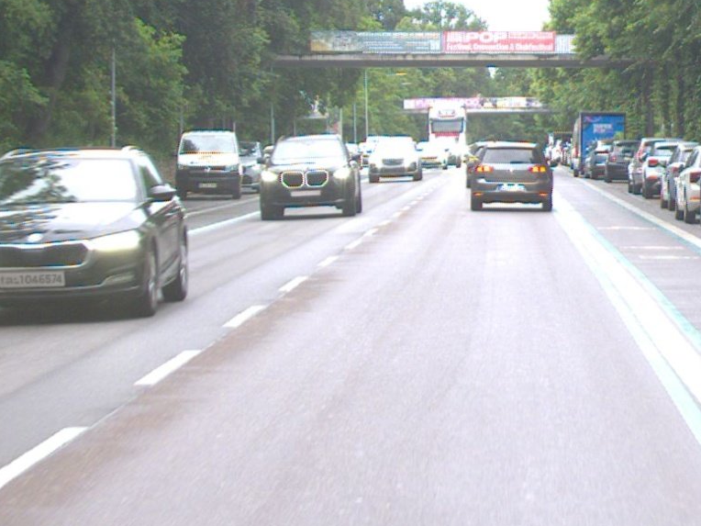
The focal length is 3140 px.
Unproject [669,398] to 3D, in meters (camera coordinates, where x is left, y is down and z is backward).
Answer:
(-1.87, 0.79, -18.44)

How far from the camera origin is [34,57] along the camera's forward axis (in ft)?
262

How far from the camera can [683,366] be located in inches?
822

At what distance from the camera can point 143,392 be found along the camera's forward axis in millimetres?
19000

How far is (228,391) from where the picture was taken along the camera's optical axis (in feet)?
61.8

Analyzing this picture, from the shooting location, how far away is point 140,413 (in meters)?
17.4

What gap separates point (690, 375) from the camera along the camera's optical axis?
20.4 meters

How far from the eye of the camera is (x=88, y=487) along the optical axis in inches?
533

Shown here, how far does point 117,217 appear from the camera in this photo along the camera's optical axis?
1083 inches

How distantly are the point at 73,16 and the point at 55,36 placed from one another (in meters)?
0.67

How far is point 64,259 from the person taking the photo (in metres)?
27.0

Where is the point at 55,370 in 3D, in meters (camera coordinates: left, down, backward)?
(1.95, 0.70, -20.93)

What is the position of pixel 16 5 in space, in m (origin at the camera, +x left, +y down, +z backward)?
(7.29, -5.57, -68.91)
